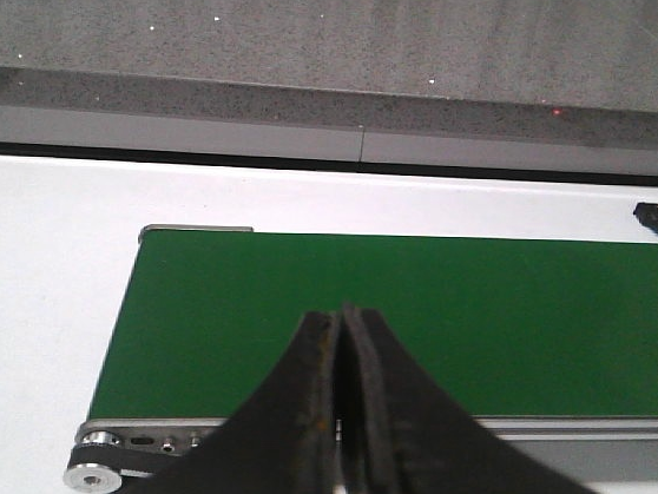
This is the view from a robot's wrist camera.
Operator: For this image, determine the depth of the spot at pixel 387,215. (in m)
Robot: 0.560 metres
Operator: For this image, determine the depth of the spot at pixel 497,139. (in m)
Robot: 0.584 metres
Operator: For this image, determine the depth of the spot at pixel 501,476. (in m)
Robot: 0.063 metres
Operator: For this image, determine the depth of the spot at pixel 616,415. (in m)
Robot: 0.332 metres
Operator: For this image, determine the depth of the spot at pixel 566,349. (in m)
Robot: 0.364 metres
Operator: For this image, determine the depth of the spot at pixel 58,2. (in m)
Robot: 0.636 metres
